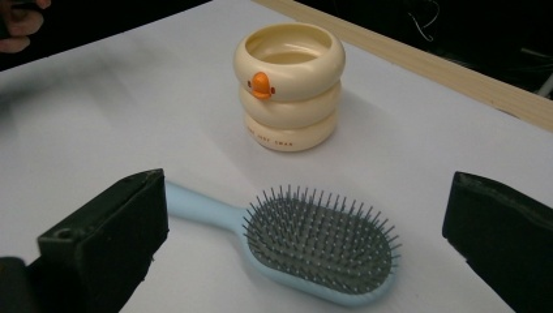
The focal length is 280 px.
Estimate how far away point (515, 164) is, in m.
0.274
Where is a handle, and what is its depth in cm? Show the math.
Pixel: (191, 205)
Edges: (197, 220), (206, 196)
Apparent size = sqrt((206 - 197)^2 + (220 - 196)^2) = 26 px
Physical size ≈ 2.2 cm
Distance = focal length * physical size / apparent size = 280 * 2.2 / 26 = 23.7 cm
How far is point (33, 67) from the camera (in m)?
0.447
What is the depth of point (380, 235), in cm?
21.1
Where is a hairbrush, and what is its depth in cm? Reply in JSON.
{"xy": [317, 244], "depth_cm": 20.5}
